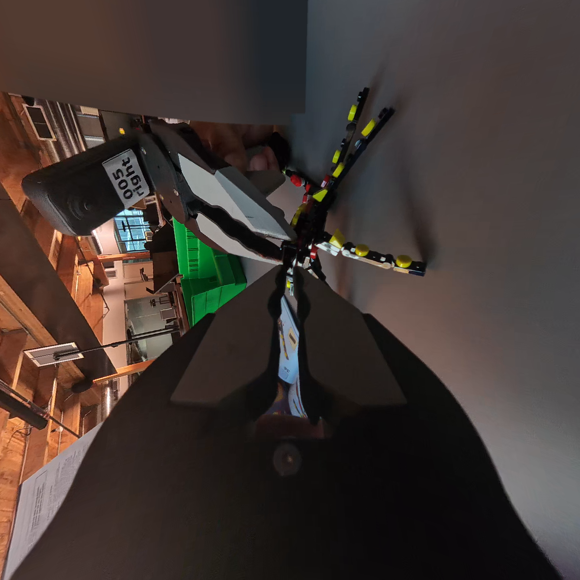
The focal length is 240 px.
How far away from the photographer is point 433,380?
2.78 inches

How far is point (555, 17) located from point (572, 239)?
0.076 m

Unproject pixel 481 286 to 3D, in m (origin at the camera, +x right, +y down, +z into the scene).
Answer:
(0.092, -0.002, 0.116)

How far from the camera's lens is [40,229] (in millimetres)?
4983

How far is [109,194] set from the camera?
19.3cm

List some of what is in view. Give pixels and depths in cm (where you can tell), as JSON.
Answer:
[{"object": "green bin", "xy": [207, 266]}, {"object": "legs", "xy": [376, 254], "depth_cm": 14.7}]

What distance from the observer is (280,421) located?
161 mm

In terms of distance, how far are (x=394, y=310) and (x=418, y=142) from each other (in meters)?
0.100

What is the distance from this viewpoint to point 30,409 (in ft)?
11.913

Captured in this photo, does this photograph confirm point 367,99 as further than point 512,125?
Yes

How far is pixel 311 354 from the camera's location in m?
0.087

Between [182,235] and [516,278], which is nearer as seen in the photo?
[516,278]

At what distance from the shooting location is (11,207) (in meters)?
3.166

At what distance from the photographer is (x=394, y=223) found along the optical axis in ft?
0.505

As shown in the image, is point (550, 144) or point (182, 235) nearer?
point (550, 144)

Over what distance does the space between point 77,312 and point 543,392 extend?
6.023m

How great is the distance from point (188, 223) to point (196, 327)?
0.542 feet

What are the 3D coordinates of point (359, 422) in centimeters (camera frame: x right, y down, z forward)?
(1.7, 3.3, 6.0)
